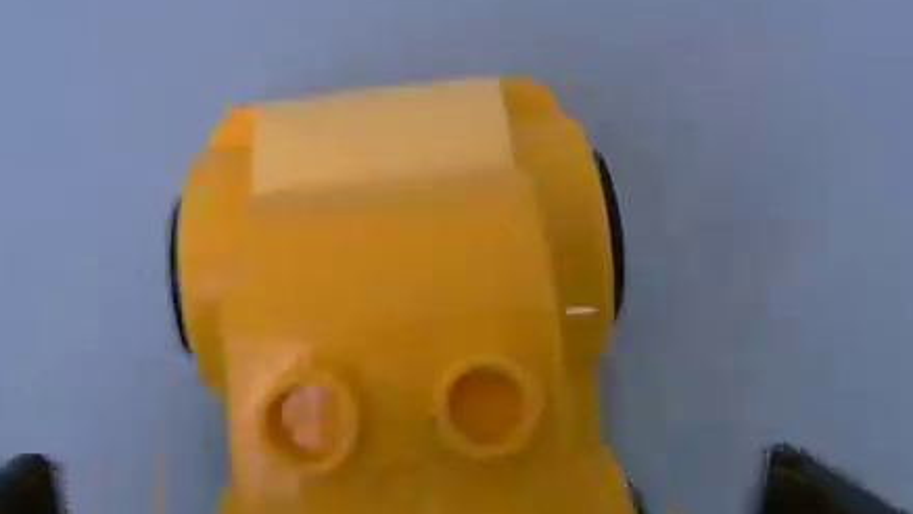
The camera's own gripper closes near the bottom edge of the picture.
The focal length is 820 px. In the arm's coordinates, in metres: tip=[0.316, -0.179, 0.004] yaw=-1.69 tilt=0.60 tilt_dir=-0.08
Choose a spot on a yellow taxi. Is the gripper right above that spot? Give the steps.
Yellow taxi: at (387, 293)
Going straight down, the gripper lands at: (407, 496)
Error right in the image ≈ -0.002 m
Error up in the image ≈ 0.023 m
Image right, in the arm's axes = (cos(yaw), sin(yaw)) = (cos(-1.69), sin(-1.69)) = (-0.119, -0.993)
Image up, in the arm's axes = (-sin(yaw), cos(yaw)) = (0.993, -0.119)
Move = error right × image right + error up × image up = -0.002 × (-0.119, -0.993) + 0.023 × (0.993, -0.119) = (0.023, -0.001) m
Goal = tip + move = (0.316, -0.179) + (0.023, -0.001) = (0.339, -0.180) m
Distance to move = √(0.023² + (-0.001)²) = 0.023 m
Lined up (within 0.02 m)? 0.023 ≥ 0.02, so no
